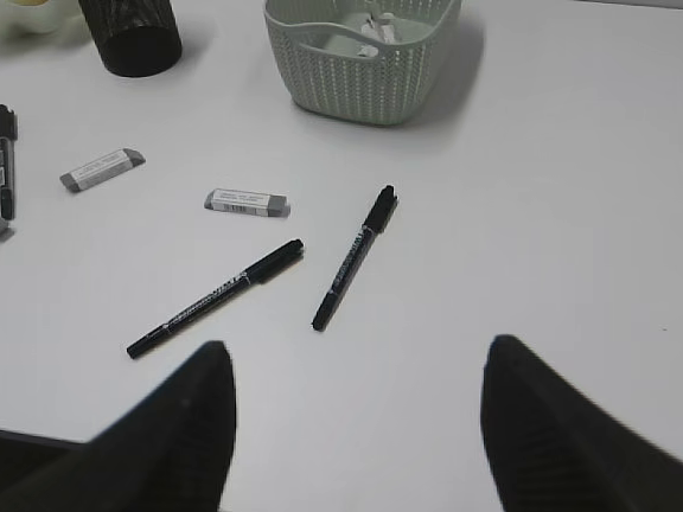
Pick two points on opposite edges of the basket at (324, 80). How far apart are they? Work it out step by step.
Real size ≈ 14.0 cm
Edge pixels: (276, 62), (442, 62)
Apparent size = 442 - 276 = 166 px
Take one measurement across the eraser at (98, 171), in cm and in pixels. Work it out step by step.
Real size ≈ 6.2 cm
Edge pixels: (66, 186), (139, 152)
Apparent size = √((139 - 66)² + (186 - 152)²) = 81 px
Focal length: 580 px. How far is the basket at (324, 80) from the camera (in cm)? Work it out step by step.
Depth = focal length · real size / apparent size = 580 · 14.0 / 166 = 48.9 cm
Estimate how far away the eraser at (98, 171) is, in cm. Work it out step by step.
Depth = focal length · real size / apparent size = 580 · 6.2 / 81 = 44.4 cm
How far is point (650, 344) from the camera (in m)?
0.383
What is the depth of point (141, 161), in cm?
48.7
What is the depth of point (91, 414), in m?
0.356
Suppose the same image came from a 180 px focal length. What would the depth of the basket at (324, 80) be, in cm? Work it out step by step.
Depth = focal length · real size / apparent size = 180 · 14.0 / 166 = 15.2 cm
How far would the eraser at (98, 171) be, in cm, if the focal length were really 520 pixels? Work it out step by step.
Depth = focal length · real size / apparent size = 520 · 6.2 / 81 = 39.8 cm
